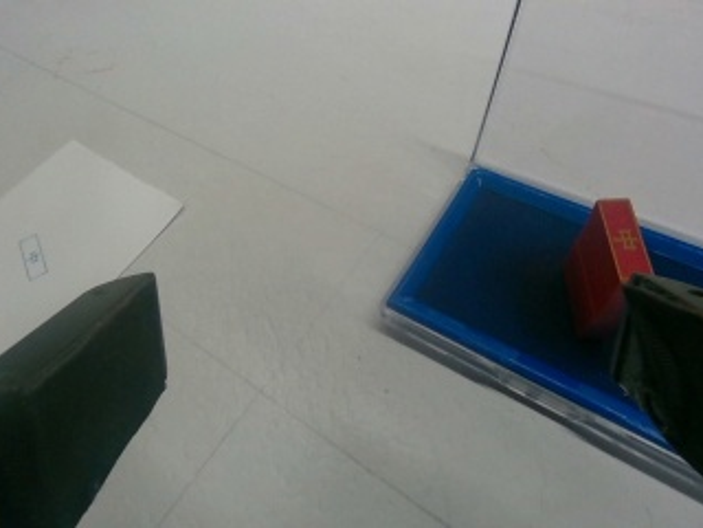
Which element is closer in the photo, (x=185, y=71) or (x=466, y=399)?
(x=466, y=399)

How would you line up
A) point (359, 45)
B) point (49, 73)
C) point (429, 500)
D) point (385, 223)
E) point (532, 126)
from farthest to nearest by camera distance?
point (49, 73) → point (359, 45) → point (532, 126) → point (385, 223) → point (429, 500)

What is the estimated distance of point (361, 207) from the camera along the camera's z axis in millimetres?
241

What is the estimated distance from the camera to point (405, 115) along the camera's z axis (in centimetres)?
27.2

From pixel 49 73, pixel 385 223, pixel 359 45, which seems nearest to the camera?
pixel 385 223

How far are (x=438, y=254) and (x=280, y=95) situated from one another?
157mm

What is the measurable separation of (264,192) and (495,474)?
0.559 feet

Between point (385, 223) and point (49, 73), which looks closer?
point (385, 223)

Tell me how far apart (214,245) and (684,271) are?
0.678 feet

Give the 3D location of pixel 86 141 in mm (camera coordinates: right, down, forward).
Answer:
(-163, -75, 291)

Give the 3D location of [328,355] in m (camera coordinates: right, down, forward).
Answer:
(-0.010, 0.039, 0.202)

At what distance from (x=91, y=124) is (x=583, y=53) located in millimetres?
306

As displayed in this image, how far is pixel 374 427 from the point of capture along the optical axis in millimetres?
184

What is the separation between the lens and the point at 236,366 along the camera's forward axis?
0.204m

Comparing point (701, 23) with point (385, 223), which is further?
point (701, 23)

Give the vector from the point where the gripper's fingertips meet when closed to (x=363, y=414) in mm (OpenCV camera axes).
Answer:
(-2, 53, 75)

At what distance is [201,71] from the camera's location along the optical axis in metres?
0.316

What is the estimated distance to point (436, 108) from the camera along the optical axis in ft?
0.893

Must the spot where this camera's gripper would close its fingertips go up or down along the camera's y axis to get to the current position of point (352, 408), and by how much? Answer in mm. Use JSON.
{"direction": "down", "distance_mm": 51}

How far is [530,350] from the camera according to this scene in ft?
0.582

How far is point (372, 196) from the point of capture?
244mm

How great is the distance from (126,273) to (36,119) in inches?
6.13

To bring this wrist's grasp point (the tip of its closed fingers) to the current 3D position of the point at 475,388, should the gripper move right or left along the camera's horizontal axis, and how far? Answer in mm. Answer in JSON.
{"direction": "right", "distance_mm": 42}

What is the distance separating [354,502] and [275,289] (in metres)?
0.096

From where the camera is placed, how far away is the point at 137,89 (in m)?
0.313

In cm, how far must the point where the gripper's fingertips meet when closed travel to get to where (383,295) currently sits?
10.2

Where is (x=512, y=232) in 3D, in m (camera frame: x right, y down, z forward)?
(0.069, -0.014, 0.206)
